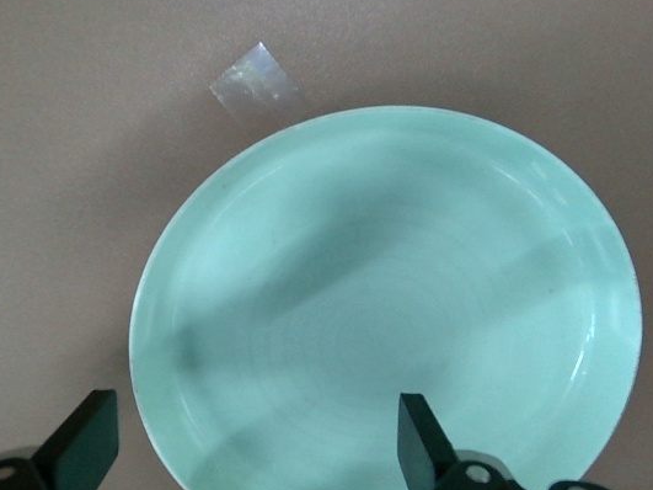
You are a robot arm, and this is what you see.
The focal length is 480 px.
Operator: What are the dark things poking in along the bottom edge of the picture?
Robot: The gripper's black fingers
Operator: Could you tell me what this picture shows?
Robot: A shiny, pale mint-green plate sits on a brownish-grey surface near a small clear piece of film, with black gripper fingers at the bottom edge.
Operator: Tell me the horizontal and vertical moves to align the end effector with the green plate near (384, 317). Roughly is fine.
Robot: Right: 5cm and up: 3cm
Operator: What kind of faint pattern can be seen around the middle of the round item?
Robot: Faint concentric rings
